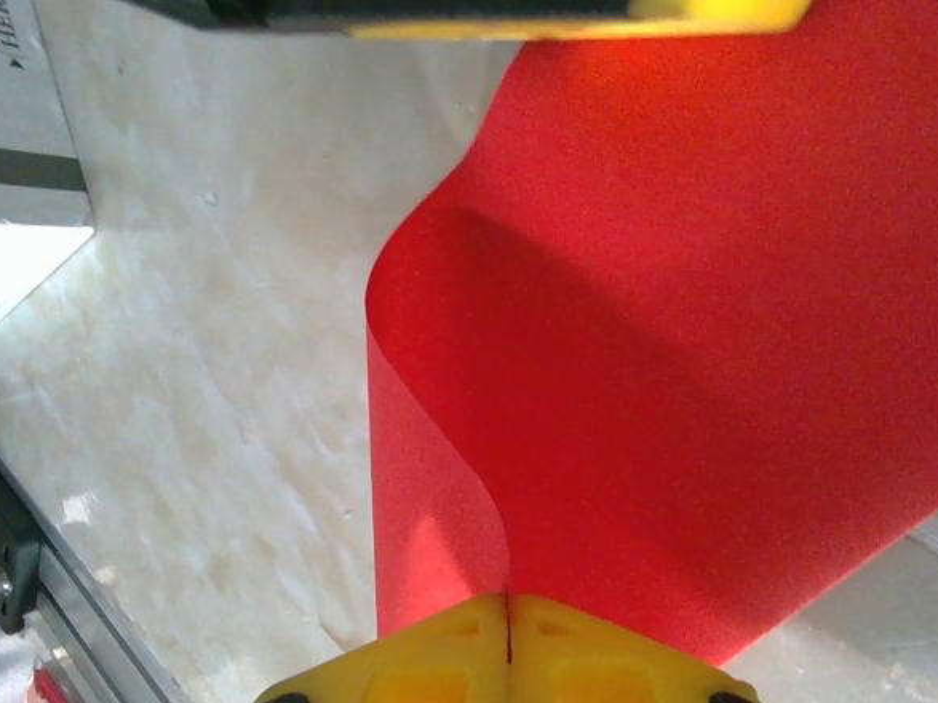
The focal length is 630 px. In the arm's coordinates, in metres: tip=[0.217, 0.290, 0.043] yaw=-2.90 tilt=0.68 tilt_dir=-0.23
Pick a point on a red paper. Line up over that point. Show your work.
Red paper: at (691, 326)
Going straight down, the gripper lands at: (598, 557)
Offset right in the picture ≈ 0.016 m
Offset up in the picture ≈ 0.043 m
Picture right, in the arm's axes = (cos(yaw), sin(yaw)) = (cos(-2.90), sin(-2.90)) = (-0.971, -0.239)
Picture up, in the arm's axes = (-sin(yaw), cos(yaw)) = (0.239, -0.971)
Move = offset right × picture right + offset up × picture up = 0.016 × (-0.971, -0.239) + 0.043 × (0.239, -0.971) = (-0.005, -0.046) m
Goal = tip + move = (0.217, 0.290) + (-0.005, -0.046) = (0.212, 0.244) m
Length of the move = √((-0.005)² + (-0.046)²) = 0.046 m
Lined up before the move (within 0.02 m)? 0.046 ≥ 0.02, so no
